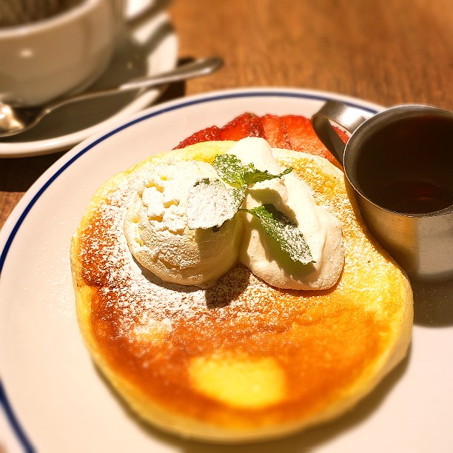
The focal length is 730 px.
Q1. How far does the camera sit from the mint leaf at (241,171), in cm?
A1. roughly 29.0 cm

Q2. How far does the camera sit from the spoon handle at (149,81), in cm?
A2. roughly 41.0 cm

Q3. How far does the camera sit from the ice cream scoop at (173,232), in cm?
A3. roughly 28.2 cm

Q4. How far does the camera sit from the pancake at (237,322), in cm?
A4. roughly 28.6 cm

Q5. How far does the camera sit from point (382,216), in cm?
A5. roughly 29.3 cm

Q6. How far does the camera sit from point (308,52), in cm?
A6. roughly 48.4 cm

